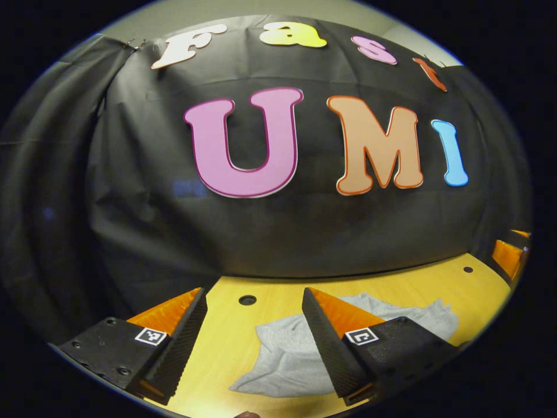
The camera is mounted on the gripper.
Prompt: Looking at this photo, what's the depth of pixel x=263, y=303?
a. 684 mm b. 471 mm
Response: b. 471 mm

Prompt: Distance of pixel x=261, y=248 from camera < 330 mm?
a. Yes b. No
Response: b. No

Prompt: Compute the depth of pixel x=190, y=247 in camera coordinates.
a. 1082 mm b. 1607 mm c. 491 mm d. 729 mm
Response: c. 491 mm

